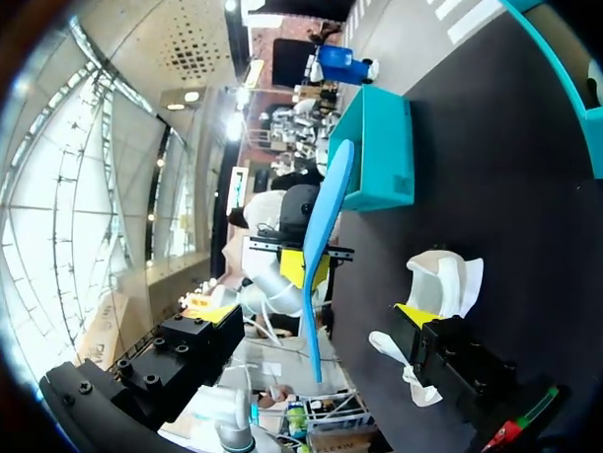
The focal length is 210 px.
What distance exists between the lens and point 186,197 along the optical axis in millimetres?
6089

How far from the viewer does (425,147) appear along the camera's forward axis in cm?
38.7

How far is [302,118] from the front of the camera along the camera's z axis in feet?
13.228

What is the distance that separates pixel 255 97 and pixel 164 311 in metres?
6.962

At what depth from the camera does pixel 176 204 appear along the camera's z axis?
589.0 centimetres

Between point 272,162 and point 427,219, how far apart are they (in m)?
6.287

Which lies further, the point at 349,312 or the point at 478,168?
the point at 349,312

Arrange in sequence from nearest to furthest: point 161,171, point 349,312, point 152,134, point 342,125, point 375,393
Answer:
point 375,393, point 342,125, point 349,312, point 152,134, point 161,171

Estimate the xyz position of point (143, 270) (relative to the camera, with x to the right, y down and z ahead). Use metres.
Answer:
(-4.384, 1.166, 4.417)

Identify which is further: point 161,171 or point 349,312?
point 161,171

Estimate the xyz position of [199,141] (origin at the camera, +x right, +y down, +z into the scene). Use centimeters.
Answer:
(-327.1, -269.2, 567.0)

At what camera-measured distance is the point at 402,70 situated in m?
1.580

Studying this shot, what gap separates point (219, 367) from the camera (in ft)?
0.235

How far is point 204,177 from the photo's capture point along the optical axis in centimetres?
620.0

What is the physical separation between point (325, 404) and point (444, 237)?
2.371 m

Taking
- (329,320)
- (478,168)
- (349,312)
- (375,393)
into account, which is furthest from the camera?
(329,320)

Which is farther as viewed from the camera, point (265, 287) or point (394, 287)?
point (394, 287)

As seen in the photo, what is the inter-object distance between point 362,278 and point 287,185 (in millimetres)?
1433

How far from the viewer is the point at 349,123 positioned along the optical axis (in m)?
0.636

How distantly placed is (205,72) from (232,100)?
1.392 metres

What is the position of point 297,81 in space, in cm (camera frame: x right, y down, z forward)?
(-21.0, -439.5, 519.7)

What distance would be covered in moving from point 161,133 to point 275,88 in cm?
375.9

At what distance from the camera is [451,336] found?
60mm
